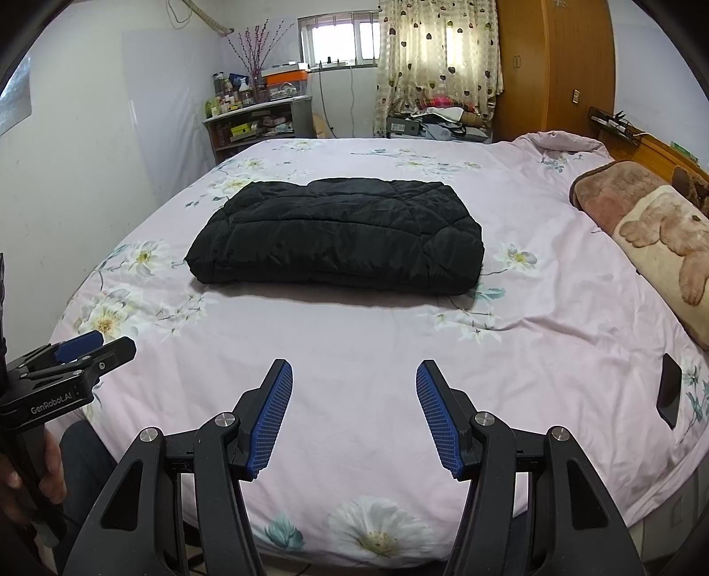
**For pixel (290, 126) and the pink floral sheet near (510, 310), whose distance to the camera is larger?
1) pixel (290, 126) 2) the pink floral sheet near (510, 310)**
1

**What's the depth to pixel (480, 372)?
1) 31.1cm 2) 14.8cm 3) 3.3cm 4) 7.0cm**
1

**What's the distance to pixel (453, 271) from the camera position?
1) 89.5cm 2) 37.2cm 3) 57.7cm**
2

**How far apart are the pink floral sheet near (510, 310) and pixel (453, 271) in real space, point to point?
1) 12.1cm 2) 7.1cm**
1

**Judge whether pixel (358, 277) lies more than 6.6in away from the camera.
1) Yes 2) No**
1

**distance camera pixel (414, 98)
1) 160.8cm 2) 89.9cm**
1

